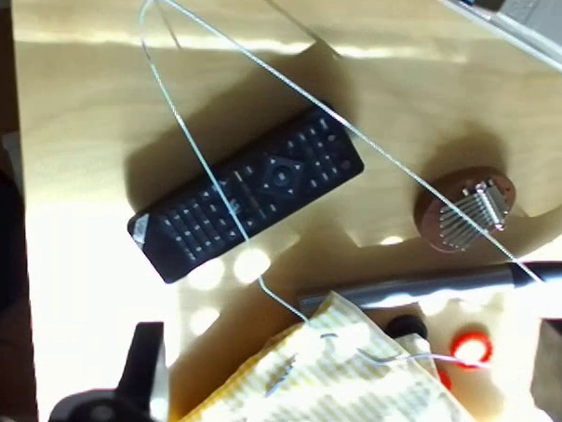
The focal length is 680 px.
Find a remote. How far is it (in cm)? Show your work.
Pixel: (268, 188)
Endpoints: (145, 255), (347, 132)
Size in pixels = sqrt((347 - 145)**2 + (255 - 132)**2) = 237 px
Actual size ~ 15.8 cm
Depth = focal length * actual size / size in pixels = 680 * 15.8 / 237 = 45.3 cm
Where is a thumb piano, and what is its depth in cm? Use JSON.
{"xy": [449, 226], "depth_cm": 47.4}
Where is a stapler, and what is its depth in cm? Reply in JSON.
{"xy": [555, 20], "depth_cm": 39.0}
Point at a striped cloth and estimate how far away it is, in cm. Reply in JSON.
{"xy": [360, 413], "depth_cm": 52.0}
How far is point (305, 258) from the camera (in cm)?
50.6
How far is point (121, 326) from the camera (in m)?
0.524
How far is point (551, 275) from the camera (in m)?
0.495
